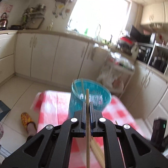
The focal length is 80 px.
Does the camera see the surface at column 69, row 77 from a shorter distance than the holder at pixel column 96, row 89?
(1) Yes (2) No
(2)

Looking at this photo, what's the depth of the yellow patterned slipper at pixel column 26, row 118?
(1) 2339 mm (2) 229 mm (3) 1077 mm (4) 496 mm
(4)

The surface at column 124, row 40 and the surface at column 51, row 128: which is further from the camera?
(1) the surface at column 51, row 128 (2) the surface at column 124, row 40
(2)

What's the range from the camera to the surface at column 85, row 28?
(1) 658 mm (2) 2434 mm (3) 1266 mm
(3)

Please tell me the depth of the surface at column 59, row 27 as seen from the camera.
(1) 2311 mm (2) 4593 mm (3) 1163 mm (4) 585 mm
(3)

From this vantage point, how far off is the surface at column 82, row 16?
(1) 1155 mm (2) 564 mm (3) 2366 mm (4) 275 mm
(1)

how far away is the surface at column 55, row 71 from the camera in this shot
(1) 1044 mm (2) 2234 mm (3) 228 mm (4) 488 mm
(1)

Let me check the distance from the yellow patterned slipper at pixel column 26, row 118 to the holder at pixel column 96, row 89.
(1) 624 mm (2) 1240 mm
(1)

